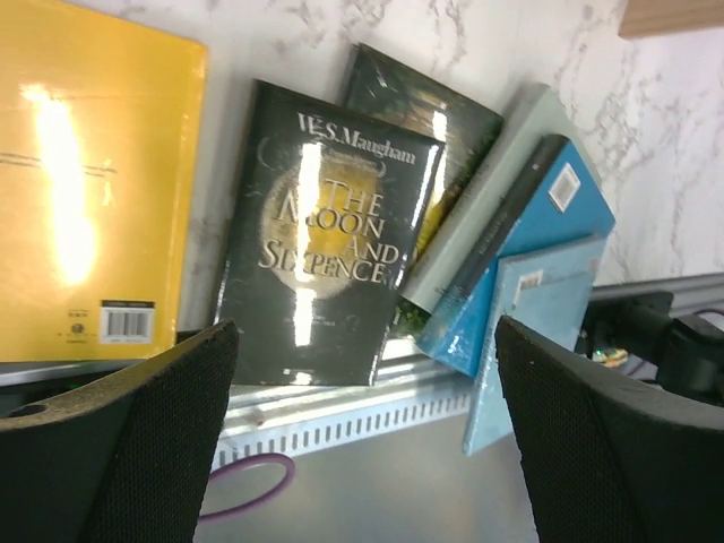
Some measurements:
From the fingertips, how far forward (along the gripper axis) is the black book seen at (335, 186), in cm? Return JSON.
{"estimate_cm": 17.1}
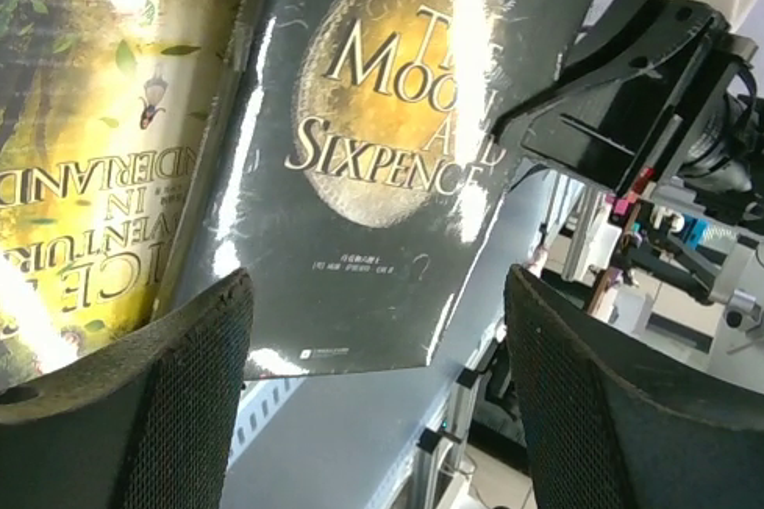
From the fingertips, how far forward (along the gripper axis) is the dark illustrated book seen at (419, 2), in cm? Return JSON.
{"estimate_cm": 11.7}
